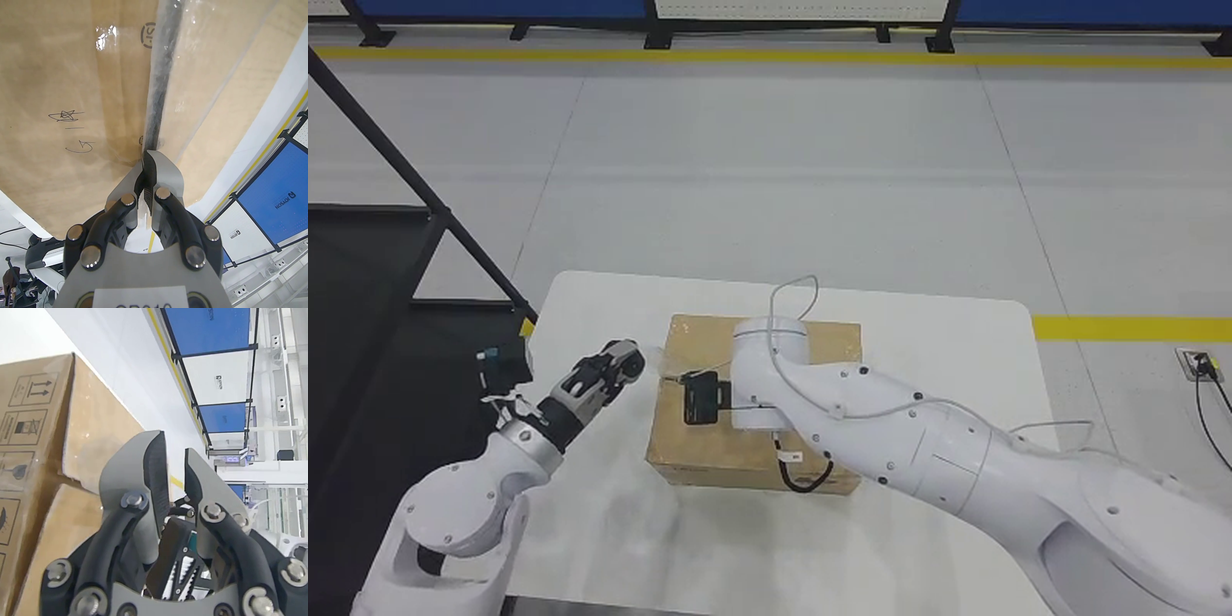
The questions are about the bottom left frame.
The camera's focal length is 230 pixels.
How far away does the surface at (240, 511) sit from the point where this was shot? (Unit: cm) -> It's 9.0 centimeters away.
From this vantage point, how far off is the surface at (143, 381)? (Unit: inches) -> I'd estimate 88.4 inches.
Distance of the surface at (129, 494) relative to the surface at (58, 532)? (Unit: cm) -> Around 12.2 centimeters.
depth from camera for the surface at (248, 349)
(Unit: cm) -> The camera is 273.1 centimeters from the surface at (248, 349).
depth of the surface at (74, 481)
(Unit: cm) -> Roughly 20.9 centimeters.
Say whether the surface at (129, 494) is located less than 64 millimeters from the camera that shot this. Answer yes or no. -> no
